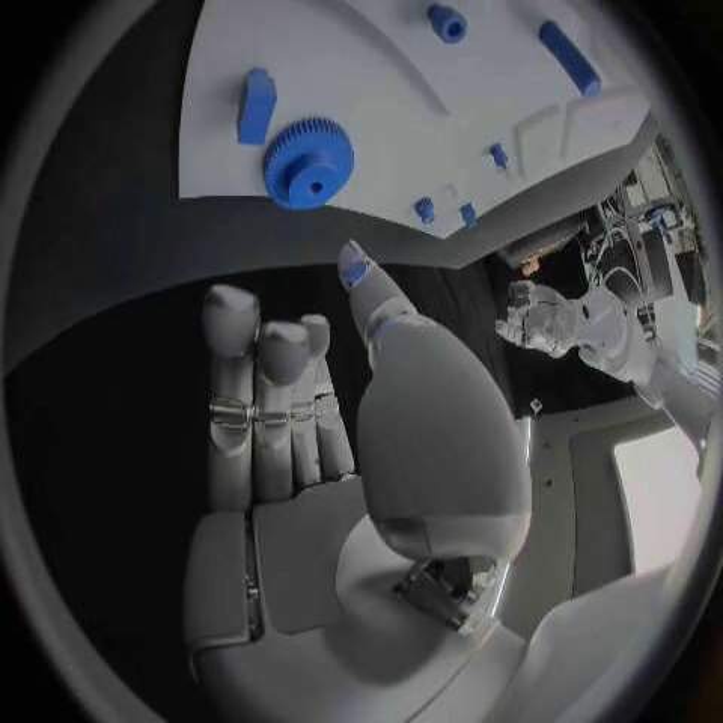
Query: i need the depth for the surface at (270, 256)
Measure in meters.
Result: 0.218 meters
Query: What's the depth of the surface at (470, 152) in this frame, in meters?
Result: 0.137 meters
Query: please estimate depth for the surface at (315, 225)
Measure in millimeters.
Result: 196 millimeters
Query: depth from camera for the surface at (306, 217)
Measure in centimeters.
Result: 17.9 centimeters
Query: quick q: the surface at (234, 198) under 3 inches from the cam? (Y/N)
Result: N
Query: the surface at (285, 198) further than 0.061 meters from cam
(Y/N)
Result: Y
